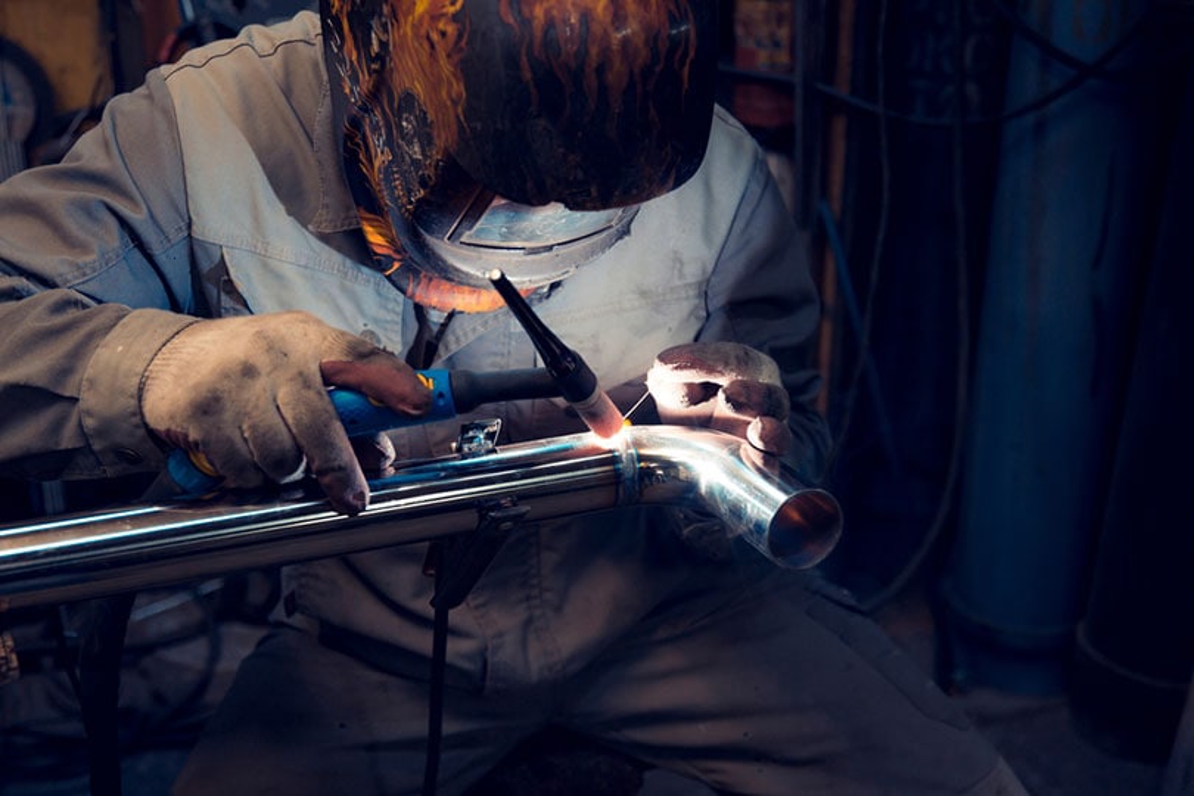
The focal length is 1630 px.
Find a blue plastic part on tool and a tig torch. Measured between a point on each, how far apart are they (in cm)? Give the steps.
Blue plastic part on tool: pixel (350, 417), depth ≈ 97.8 cm
Tig torch: pixel (459, 394), depth ≈ 97.2 cm
Offset in the image plane ≈ 6.7 cm
Depth offset = 97.8 - 97.2 = 0.6 cm
Total distance = √(offset in the image plane² + depth offset²) = √(6.7² + 0.6²) = 6.7 cm
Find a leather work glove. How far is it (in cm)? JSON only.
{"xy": [271, 398], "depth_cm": 96.1}
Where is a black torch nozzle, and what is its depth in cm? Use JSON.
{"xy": [562, 364], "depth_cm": 98.6}
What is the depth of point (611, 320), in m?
1.299
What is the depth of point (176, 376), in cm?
98.3
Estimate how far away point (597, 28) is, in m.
0.983
